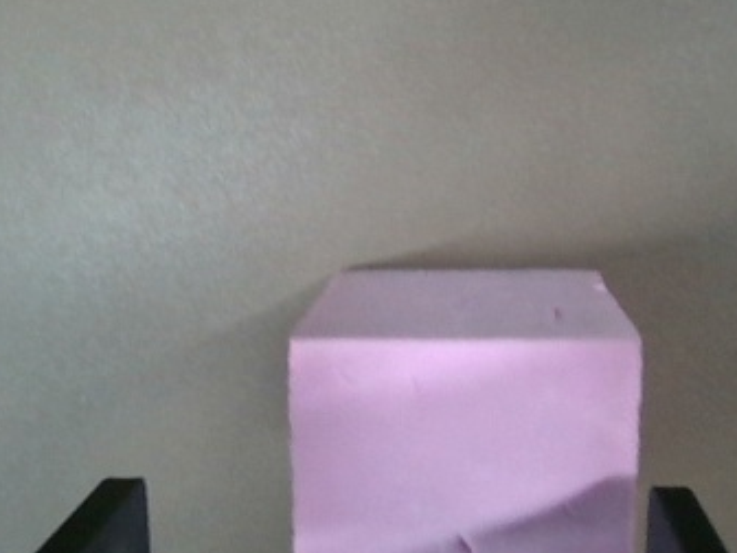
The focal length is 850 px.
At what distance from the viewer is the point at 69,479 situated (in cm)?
23.6

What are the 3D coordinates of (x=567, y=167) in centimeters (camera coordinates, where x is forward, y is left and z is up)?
(19.9, -4.8, 2.6)

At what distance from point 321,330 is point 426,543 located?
44 millimetres

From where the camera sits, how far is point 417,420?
156 mm

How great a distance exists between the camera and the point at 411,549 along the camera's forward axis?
0.16 m

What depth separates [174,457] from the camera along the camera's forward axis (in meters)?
0.23

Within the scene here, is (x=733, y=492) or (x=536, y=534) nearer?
(x=536, y=534)

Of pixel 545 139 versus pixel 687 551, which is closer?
pixel 687 551

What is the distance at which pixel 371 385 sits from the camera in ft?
0.51

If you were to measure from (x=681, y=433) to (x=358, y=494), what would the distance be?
9.4cm

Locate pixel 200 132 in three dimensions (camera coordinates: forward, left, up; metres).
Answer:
(0.211, 0.041, 0.035)

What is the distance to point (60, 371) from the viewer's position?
0.23m

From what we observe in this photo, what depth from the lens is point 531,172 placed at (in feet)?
0.66

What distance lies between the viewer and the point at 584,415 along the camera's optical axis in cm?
15.2

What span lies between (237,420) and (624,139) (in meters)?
0.12

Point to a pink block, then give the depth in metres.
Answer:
(468, 457), 0.156 metres

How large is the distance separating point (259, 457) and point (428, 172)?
86 mm
